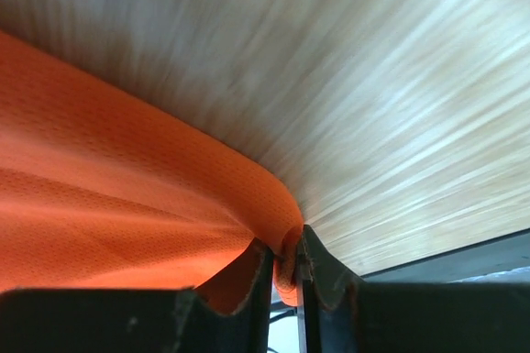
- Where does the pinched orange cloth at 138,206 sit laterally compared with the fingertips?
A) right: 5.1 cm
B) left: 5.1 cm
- B
